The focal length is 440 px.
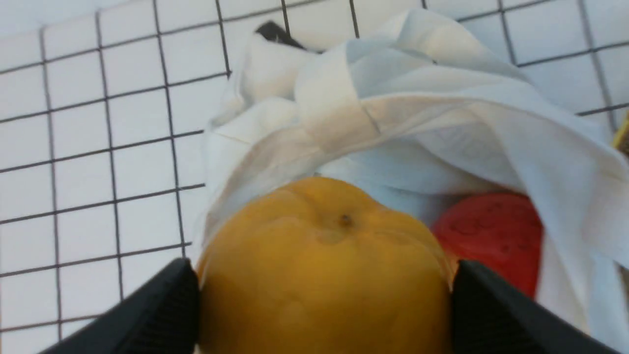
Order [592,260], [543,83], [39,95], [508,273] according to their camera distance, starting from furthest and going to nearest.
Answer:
[39,95] → [543,83] → [508,273] → [592,260]

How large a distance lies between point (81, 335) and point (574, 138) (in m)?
0.169

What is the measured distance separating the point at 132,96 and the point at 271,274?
0.289m

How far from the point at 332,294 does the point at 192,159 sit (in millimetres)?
253

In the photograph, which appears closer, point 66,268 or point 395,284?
point 395,284

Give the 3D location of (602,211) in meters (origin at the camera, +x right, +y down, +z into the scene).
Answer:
(0.104, 0.011, 0.162)

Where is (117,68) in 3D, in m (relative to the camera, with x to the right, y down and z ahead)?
(-0.153, -0.088, 0.344)

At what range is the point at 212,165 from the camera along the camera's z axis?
0.995 feet

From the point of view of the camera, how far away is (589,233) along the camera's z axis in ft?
0.546

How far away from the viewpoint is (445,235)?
0.218m

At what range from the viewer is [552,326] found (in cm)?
8.2

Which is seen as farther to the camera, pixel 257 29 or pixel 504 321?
pixel 257 29

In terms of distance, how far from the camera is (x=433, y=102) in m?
0.171

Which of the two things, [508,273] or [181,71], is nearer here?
[508,273]

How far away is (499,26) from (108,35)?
11.50 inches

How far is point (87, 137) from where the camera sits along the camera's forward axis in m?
0.338

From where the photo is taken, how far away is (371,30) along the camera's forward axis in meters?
0.321

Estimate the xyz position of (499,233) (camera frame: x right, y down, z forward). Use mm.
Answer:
(84, 24, 205)

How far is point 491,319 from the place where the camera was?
0.094 meters

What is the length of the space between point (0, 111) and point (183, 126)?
6.12 inches

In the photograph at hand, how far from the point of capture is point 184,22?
13.46 inches

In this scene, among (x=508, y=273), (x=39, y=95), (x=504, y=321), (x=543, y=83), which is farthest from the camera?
(x=39, y=95)

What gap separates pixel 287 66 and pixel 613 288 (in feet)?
0.764
